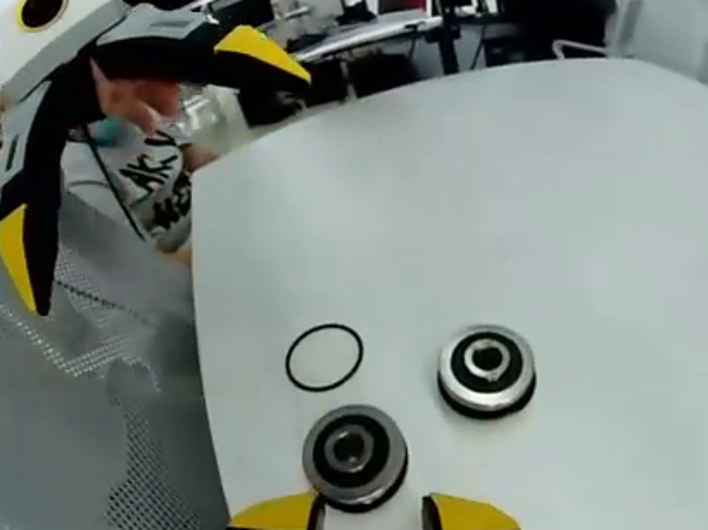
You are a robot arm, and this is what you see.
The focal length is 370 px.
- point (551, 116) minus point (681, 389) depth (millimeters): 238
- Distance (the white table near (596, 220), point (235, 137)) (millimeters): 3164
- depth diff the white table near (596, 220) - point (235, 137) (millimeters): -2722
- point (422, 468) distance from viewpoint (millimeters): 131
